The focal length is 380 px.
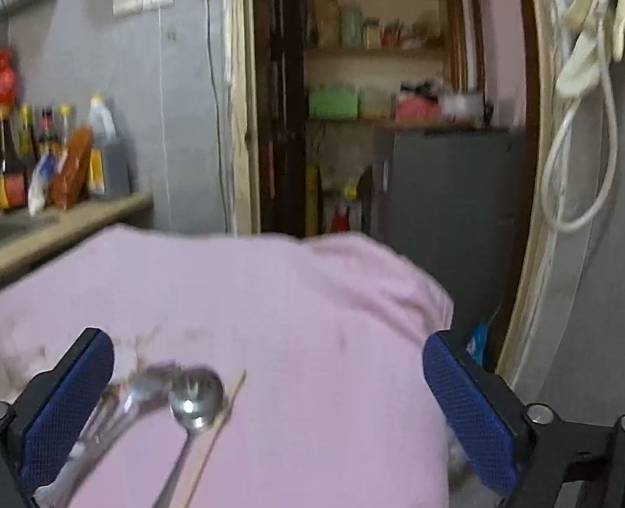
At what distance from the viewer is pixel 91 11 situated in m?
0.695

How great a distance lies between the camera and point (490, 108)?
1.493 m

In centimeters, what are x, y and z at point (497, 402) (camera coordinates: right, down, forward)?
(4.3, 3.5, 7.6)

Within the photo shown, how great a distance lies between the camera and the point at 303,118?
1581mm

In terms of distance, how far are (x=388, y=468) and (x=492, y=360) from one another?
0.992 meters

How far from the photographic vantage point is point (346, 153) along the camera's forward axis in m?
2.057

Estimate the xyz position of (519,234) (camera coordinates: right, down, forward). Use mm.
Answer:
(541, -38, 880)

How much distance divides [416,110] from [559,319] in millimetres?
1206

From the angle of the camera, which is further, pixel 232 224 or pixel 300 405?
pixel 232 224

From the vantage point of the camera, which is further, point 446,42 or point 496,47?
point 446,42

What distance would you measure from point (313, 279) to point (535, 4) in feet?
2.658

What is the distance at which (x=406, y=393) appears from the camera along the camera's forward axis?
256 mm

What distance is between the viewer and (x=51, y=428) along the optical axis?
0.203ft

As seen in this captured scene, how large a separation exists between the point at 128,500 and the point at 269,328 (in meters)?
0.203

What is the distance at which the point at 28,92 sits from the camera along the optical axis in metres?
0.797

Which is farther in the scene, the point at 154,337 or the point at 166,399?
the point at 154,337

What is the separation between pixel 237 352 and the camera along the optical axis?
0.308 meters

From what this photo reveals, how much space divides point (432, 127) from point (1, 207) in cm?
124.2

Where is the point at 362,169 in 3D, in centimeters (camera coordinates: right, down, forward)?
(28.0, -45.9, 204.2)

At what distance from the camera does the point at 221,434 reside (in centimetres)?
22.0

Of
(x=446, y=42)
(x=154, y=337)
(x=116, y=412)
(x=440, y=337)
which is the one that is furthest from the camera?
(x=446, y=42)

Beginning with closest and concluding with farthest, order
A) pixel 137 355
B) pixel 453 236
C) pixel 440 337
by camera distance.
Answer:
pixel 440 337 → pixel 137 355 → pixel 453 236

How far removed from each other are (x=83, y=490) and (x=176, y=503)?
58 mm
